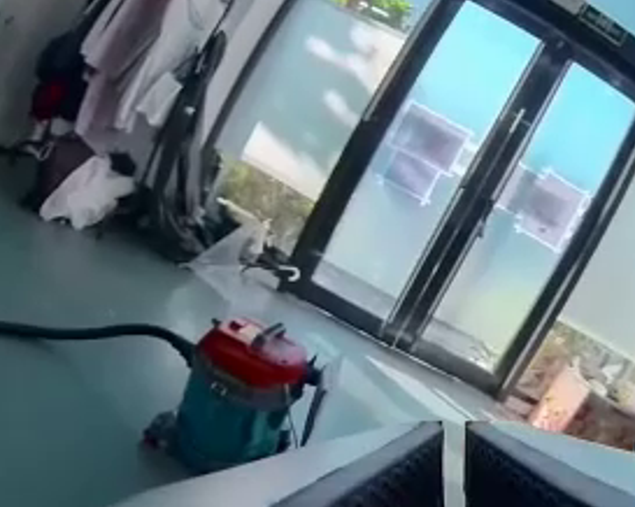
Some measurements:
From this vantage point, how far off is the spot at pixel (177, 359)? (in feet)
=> 4.6 ft
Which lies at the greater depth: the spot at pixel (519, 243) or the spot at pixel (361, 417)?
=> the spot at pixel (519, 243)
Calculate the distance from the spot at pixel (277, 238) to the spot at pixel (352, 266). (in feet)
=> 1.8 ft
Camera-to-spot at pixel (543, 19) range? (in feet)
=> 5.6 ft
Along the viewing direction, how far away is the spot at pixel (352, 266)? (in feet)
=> 7.6 ft
